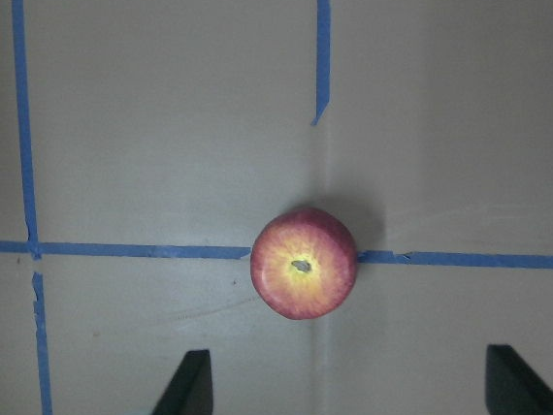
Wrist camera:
the apple at pixel (x=303, y=257) width estimate: 3 in.
the apple at pixel (x=303, y=257) depth from viewpoint: 11 in.
